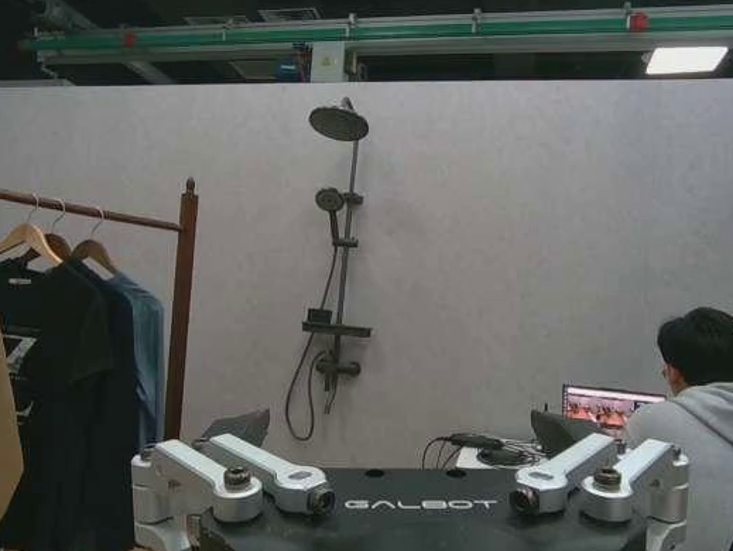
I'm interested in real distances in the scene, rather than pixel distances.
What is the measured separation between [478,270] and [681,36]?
2671mm

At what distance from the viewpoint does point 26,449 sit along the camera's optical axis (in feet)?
4.124

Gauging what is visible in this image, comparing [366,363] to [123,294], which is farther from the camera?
[366,363]

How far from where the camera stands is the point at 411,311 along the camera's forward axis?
2316 millimetres

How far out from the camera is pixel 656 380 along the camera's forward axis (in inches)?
81.00

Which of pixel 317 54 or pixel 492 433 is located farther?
pixel 317 54

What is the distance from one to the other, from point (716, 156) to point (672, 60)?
123.73 inches

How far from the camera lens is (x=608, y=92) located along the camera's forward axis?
2.171 metres

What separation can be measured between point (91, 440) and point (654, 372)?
1903mm

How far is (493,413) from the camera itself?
2203 millimetres

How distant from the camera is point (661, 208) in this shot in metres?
2.100

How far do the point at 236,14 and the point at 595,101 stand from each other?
375.5cm

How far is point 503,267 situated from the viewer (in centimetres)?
223.4

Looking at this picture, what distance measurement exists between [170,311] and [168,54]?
114.15 inches

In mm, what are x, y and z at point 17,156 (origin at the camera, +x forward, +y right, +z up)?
(2892, -1805, 617)

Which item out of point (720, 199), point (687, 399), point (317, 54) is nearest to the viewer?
point (687, 399)

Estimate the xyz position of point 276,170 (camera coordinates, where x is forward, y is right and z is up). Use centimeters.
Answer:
(251.6, -40.6, 47.3)

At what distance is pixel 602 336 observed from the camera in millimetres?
2121

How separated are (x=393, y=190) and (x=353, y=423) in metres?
1.007

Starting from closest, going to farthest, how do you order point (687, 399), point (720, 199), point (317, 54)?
point (687, 399) < point (720, 199) < point (317, 54)

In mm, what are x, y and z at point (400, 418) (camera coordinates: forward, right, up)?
(2295, 141, -599)

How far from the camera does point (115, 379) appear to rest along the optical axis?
1.297 m

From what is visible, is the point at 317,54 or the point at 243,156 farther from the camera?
the point at 317,54
